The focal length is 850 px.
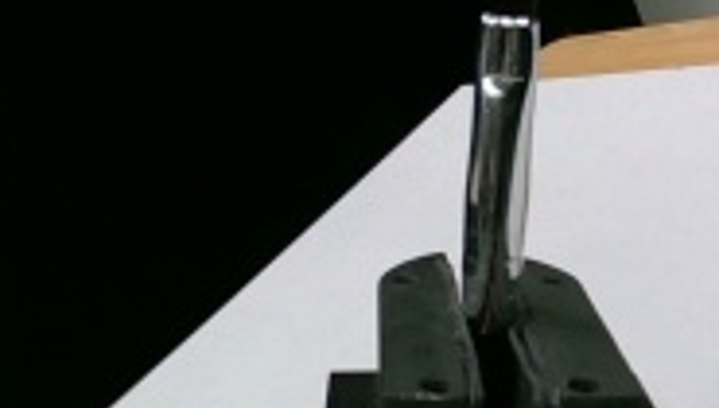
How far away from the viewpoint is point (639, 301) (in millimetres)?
349

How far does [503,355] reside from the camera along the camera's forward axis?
9.4 cm

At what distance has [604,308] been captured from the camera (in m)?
0.36

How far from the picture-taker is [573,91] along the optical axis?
21.86 inches

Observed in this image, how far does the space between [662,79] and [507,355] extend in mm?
449

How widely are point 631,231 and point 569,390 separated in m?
0.34

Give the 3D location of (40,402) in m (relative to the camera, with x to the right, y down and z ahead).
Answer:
(-0.440, 0.277, 1.169)

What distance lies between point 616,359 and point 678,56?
52.3cm

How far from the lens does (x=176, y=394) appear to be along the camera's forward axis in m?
0.50

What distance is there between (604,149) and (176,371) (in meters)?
0.29

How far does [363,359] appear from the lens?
16.69 inches

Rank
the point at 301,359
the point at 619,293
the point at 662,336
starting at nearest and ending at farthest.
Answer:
1. the point at 662,336
2. the point at 619,293
3. the point at 301,359

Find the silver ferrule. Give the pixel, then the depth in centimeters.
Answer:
(503, 137), 8.7 centimeters

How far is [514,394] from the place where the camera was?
0.09m

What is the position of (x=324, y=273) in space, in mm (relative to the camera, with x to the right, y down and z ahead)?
(-21, 45, 530)

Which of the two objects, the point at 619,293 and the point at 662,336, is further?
the point at 619,293

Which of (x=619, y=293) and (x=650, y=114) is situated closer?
(x=619, y=293)

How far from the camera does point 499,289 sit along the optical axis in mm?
93
